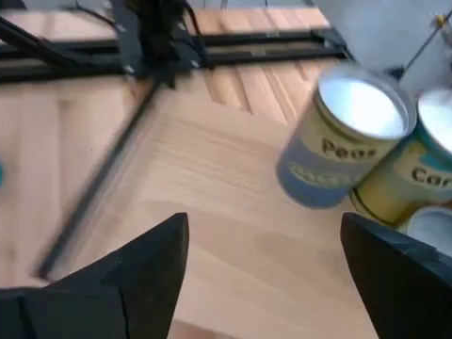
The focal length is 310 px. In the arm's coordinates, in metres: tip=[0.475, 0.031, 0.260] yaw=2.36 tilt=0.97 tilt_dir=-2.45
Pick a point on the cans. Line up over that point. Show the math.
Cans: at (347, 141)
Where the gripper would land: (229, 301)
Error right in the picture ≈ 0.062 m
Error up in the picture ≈ 0.077 m
Picture right, in the arm's axes = (cos(yaw), sin(yaw)) = (cos(2.36), sin(2.36)) = (-0.710, 0.704)
Picture up, in the arm's axes = (-sin(yaw), cos(yaw)) = (-0.704, -0.710)
Move = error right × picture right + error up × picture up = 0.062 × (-0.710, 0.704) + 0.077 × (-0.704, -0.710) = (-0.098, -0.011) m
Goal = tip + move = (0.475, 0.031) + (-0.098, -0.011) = (0.377, 0.020) m
Distance to move = √((-0.098)² + (-0.011)²) = 0.099 m
Lined up before moving (within 0.02 m)? 0.099 ≥ 0.02, so no
